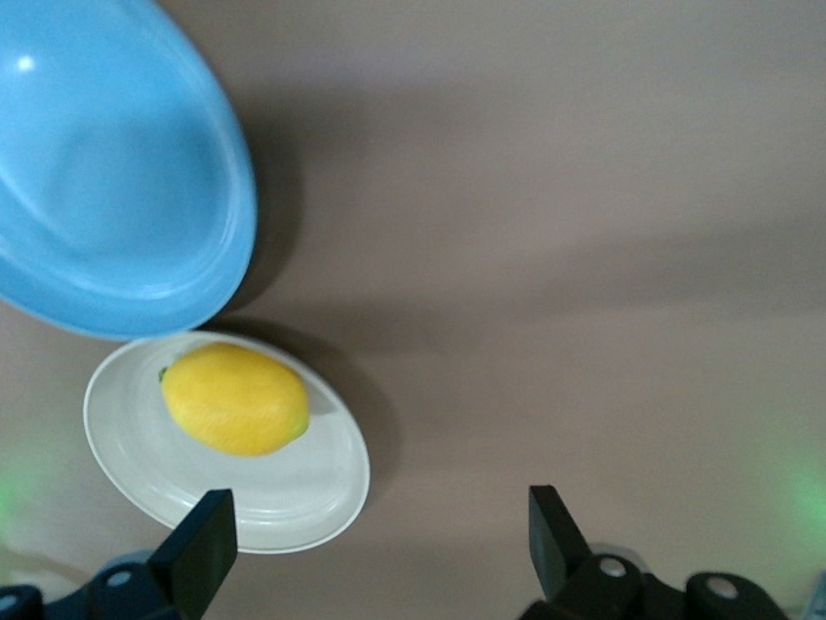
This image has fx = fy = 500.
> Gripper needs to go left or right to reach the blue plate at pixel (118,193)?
left
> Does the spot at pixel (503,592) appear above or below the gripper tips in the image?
below
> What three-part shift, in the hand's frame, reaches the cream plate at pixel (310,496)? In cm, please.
6.9 to the left, 10.7 down and 21.0 forward
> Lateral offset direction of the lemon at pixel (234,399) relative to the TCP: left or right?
left
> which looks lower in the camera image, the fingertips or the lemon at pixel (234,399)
the fingertips
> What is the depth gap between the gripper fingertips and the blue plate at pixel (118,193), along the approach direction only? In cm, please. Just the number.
12.0
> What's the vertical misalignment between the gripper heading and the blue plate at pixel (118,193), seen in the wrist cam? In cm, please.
11.1 up
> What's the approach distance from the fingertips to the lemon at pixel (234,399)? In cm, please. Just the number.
12.0
